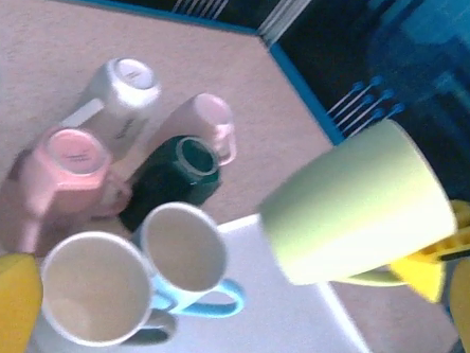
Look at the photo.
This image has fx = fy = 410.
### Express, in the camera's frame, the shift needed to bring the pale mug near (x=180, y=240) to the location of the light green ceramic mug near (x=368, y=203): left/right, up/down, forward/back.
12.6 cm right / 6.0 cm up / 14.4 cm back

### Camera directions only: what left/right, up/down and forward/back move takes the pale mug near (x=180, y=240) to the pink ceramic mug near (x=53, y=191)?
9.0 cm left / 5.3 cm up / 5.8 cm back

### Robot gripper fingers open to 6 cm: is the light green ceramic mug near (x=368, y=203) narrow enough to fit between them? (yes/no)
No

